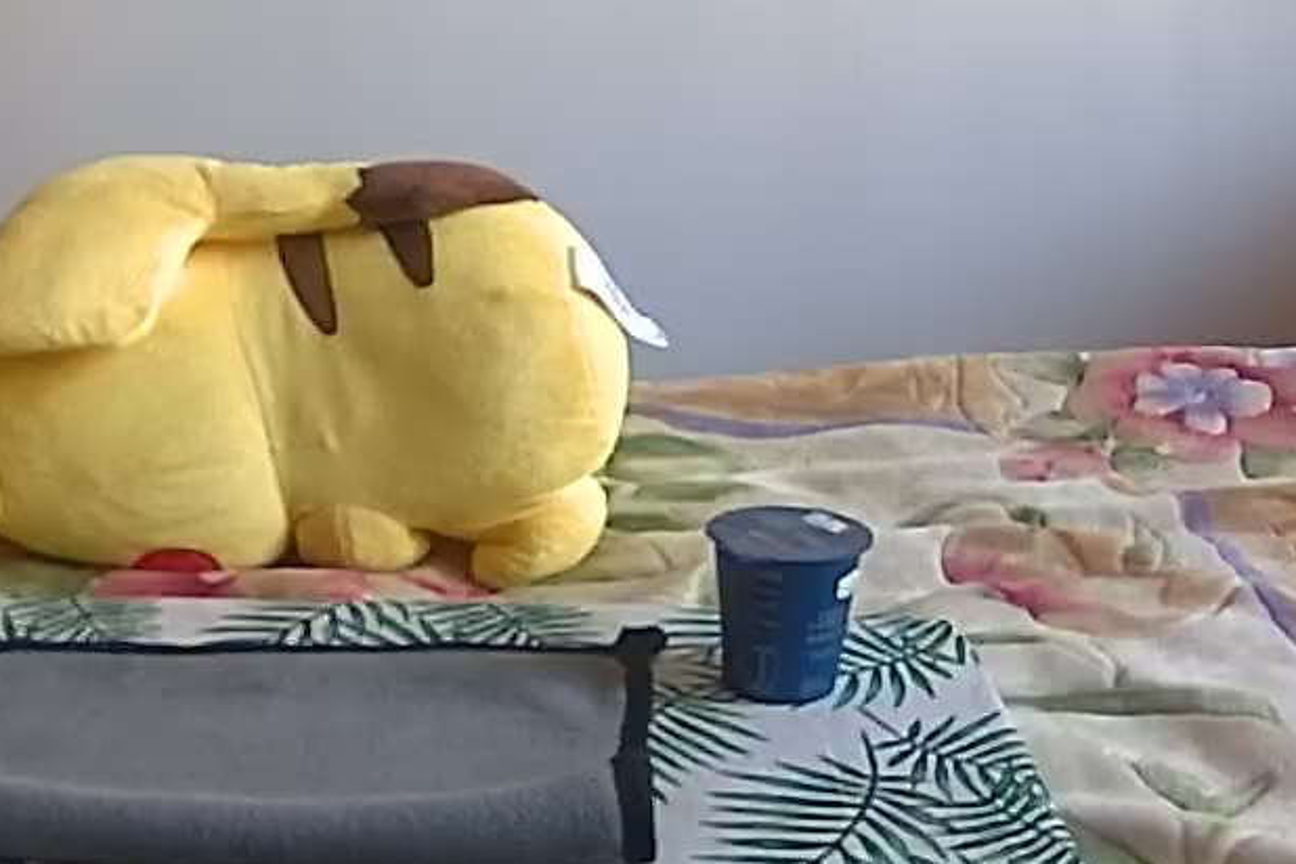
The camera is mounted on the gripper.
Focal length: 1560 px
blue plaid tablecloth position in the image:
Not in frame.
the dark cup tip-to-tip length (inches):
3.1
